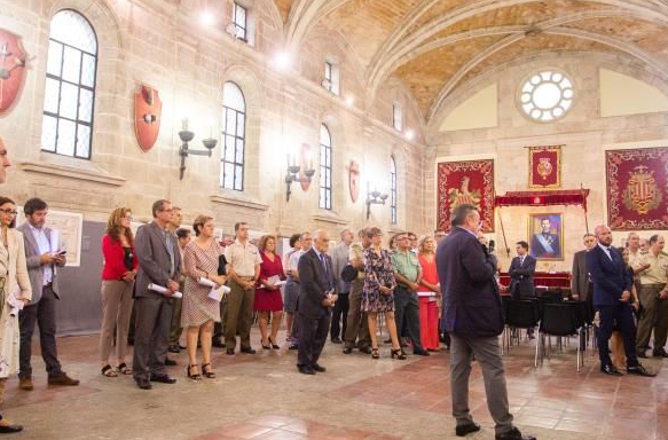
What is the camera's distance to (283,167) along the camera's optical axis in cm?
1331

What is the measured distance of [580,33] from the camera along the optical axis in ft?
57.0

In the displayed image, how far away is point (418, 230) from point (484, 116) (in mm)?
4722

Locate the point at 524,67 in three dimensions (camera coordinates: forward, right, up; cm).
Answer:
(1963, 663, 532)

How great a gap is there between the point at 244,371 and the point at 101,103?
5676 mm

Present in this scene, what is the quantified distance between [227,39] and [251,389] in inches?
336

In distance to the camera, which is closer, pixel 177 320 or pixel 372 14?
pixel 177 320

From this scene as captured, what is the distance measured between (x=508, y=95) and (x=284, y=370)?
16458 millimetres

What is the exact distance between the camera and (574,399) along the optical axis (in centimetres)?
481

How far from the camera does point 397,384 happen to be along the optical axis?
17.6 feet

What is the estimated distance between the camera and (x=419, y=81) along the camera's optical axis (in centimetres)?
2003

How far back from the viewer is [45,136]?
8686 mm

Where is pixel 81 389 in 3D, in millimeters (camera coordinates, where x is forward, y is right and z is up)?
(4925, -2143, -1440)

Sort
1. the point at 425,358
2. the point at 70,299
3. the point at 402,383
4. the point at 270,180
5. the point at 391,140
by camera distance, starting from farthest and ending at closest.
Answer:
1. the point at 391,140
2. the point at 270,180
3. the point at 70,299
4. the point at 425,358
5. the point at 402,383

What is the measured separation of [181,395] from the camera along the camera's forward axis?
4.74 m

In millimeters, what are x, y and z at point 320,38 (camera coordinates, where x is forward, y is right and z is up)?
(15000, -349, 4780)

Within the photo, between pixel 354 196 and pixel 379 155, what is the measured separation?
232cm

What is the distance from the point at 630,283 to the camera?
20.5 feet

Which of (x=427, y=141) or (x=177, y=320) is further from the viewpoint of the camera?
(x=427, y=141)

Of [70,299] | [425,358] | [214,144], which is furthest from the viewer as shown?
[214,144]

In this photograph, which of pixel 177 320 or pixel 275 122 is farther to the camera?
pixel 275 122

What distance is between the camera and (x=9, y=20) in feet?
26.1

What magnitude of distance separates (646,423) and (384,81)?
50.3 ft
